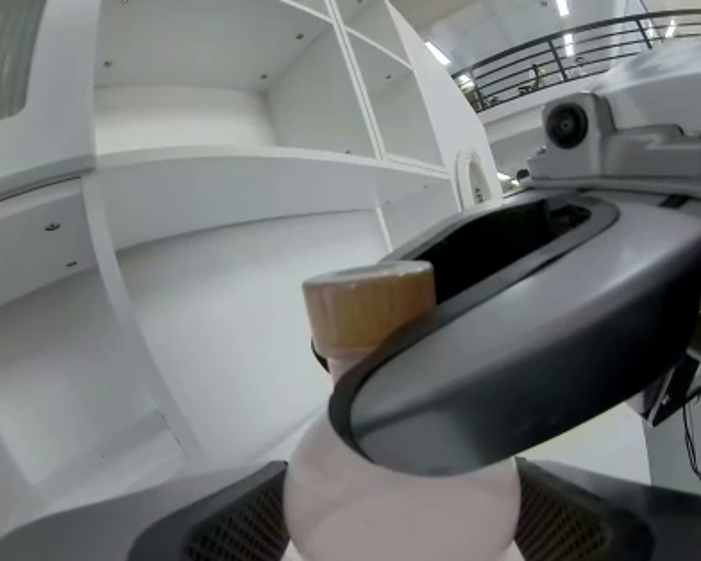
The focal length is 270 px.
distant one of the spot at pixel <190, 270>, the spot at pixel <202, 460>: the spot at pixel <190, 270>
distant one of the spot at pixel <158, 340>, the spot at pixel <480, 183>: the spot at pixel <480, 183>
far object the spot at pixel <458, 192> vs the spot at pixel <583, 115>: the spot at pixel <458, 192>
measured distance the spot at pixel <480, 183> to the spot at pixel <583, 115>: 75 inches
